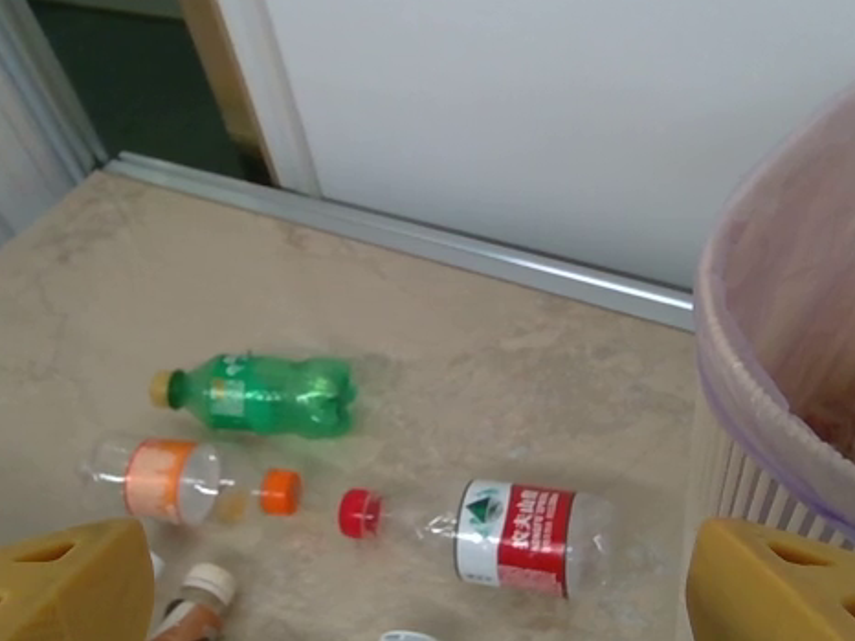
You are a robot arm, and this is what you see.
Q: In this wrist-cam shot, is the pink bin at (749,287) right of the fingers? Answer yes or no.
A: Yes
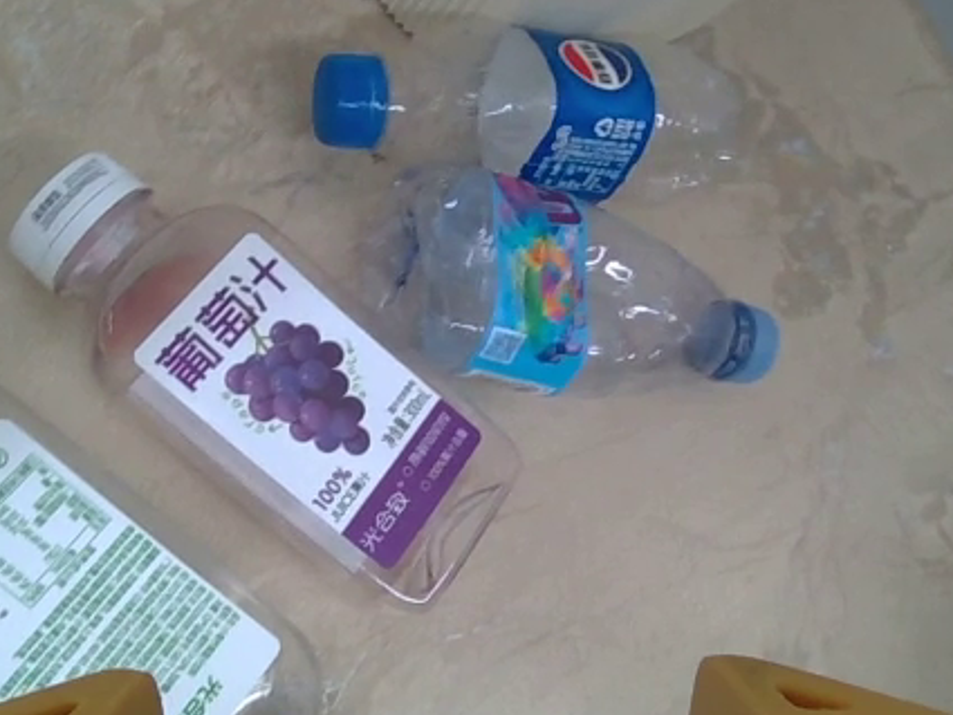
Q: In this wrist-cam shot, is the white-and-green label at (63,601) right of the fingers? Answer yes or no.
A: No
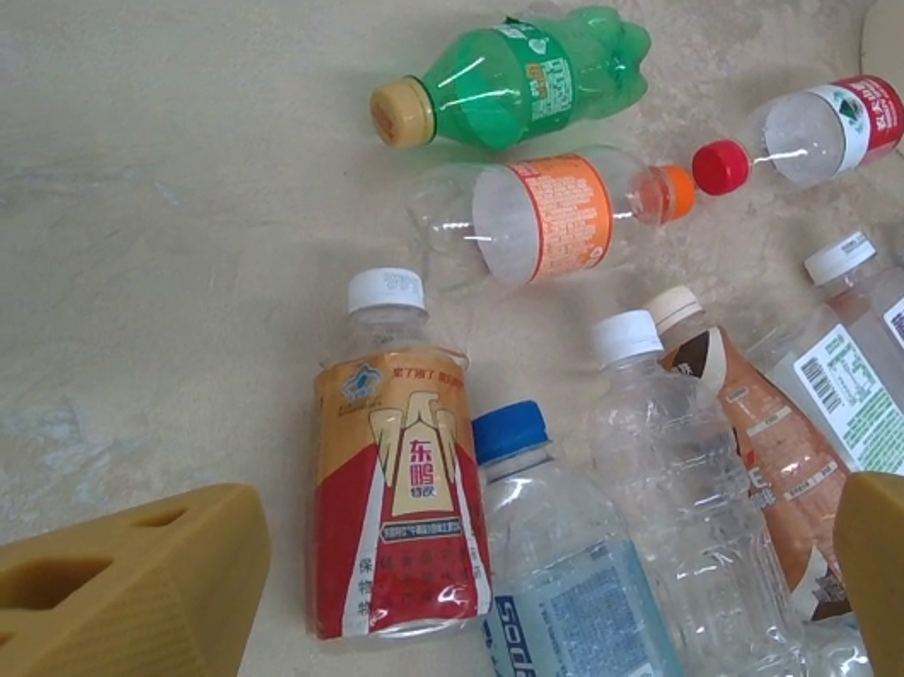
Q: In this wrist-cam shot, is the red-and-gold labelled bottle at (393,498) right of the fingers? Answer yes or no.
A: No
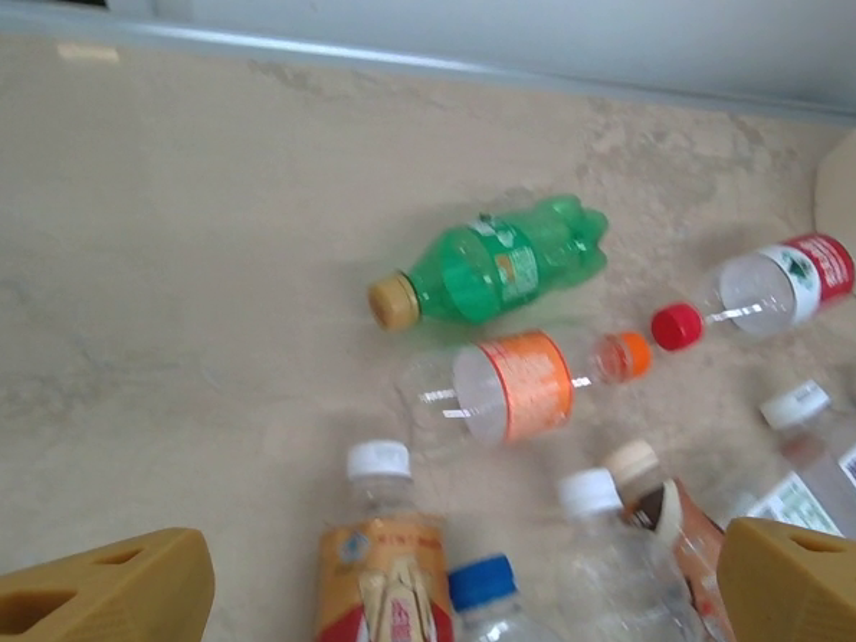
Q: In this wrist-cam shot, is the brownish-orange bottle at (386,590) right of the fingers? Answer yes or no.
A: No
